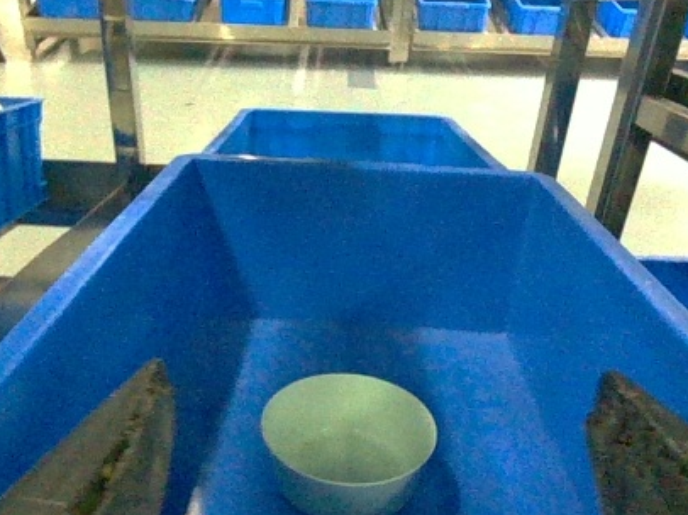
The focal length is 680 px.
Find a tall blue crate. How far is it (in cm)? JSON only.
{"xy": [280, 134], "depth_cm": 104.1}
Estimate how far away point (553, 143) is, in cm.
101.6
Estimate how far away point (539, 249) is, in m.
0.60
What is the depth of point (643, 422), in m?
0.09
